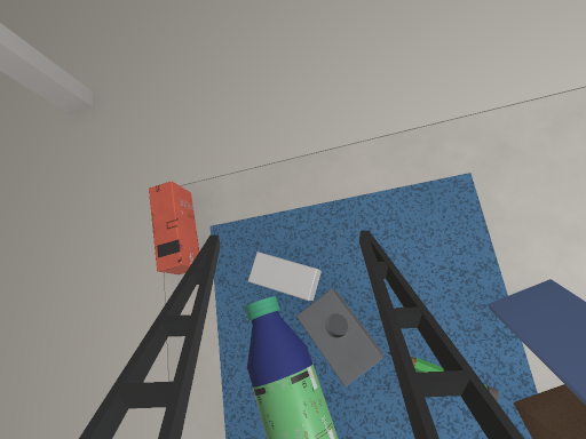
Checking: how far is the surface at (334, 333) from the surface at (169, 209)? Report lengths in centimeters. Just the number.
20.2
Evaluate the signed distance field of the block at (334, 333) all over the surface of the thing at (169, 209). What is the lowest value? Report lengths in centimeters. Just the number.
12.2
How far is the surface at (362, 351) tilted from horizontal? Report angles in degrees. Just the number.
0
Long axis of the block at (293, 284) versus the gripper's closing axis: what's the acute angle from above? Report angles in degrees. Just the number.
19
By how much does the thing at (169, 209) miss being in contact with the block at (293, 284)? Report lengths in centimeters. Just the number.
6.4
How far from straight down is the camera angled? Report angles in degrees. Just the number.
19
